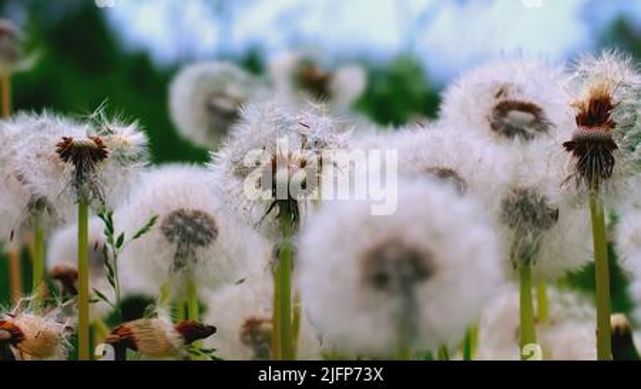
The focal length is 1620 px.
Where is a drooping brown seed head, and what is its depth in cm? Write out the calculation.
Pixel: (594, 138)
Edge pixels: (590, 187), (597, 84)
Size in pixels = √((597 − 590)² + (187 − 84)²) = 103 px
True size ≈ 2.8 cm
Distance from the camera = focal length × true size / size in pixels = 1620 × 2.8 / 103 = 44.0 cm
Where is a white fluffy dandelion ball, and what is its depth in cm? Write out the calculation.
Pixel: (398, 270)
Edge pixels: (302, 294), (497, 247)
Size in pixels = √((497 − 302)² + (294 − 247)²) = 201 px
True size ≈ 4.6 cm
Distance from the camera = focal length × true size / size in pixels = 1620 × 4.6 / 201 = 37.1 cm
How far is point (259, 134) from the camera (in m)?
0.457
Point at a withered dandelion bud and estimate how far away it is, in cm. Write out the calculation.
Pixel: (157, 336)
Edge pixels: (106, 341), (215, 331)
Size in pixels = √((215 − 106)² + (341 − 331)²) = 109 px
True size ≈ 2.9 cm
Distance from the camera = focal length × true size / size in pixels = 1620 × 2.9 / 109 = 43.1 cm
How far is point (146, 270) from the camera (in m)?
0.520
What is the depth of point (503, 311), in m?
0.547
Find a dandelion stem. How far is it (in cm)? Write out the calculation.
Pixel: (601, 278)
Edge pixels: (594, 190), (606, 359)
Size in pixels = √((606 − 594)² + (359 − 190)²) = 169 px
True size ≈ 4.5 cm
Distance from the camera = focal length × true size / size in pixels = 1620 × 4.5 / 169 = 43.1 cm
